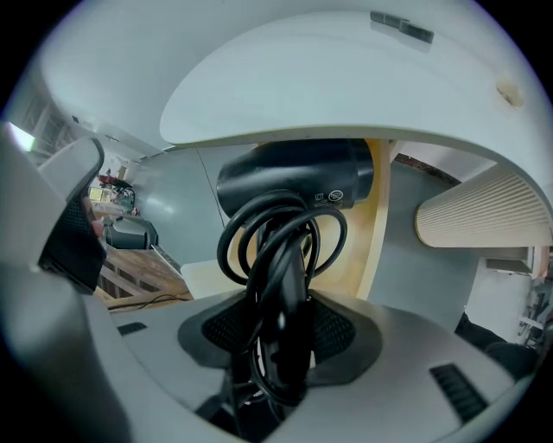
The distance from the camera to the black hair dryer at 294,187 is 102 mm.
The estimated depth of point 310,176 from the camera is 98 mm.
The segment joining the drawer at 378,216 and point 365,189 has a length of 68 mm.
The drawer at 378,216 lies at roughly 141 mm from the camera.
